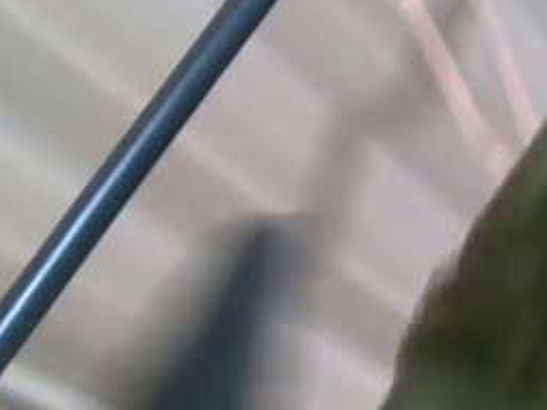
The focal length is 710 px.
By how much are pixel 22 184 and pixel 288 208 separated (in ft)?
0.851

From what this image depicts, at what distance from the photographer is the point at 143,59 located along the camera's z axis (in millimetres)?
673

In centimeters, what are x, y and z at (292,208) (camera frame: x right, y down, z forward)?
(2.5, 0.4, 75.8)

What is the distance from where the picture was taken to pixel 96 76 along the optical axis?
672 mm

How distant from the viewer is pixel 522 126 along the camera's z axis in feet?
2.710

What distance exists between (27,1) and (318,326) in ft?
1.329

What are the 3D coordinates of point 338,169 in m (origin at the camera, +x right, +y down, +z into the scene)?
(0.071, -0.037, 0.731)

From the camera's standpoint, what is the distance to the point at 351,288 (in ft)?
2.616

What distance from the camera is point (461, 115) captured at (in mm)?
815

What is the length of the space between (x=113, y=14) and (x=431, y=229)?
38.6 cm

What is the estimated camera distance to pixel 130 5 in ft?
2.139

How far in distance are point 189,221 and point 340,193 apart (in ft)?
0.535

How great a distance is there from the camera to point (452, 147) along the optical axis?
32.39 inches

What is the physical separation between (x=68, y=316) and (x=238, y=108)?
0.253 metres

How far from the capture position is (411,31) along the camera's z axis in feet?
2.484

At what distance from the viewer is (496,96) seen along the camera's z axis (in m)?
0.804

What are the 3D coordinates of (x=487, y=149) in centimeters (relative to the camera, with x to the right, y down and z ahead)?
(26.5, -6.9, 83.6)

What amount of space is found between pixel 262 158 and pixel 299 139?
0.043 meters
